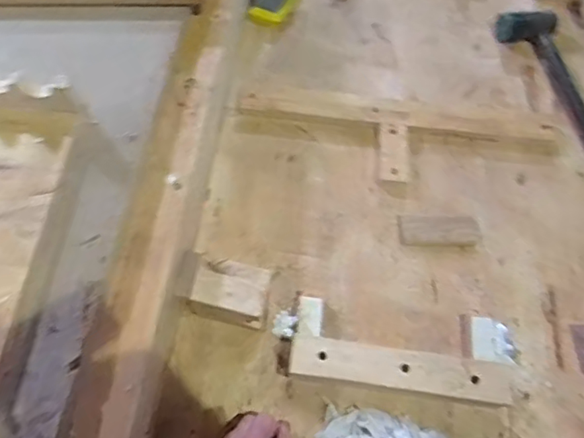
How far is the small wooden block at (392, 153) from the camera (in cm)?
76.9
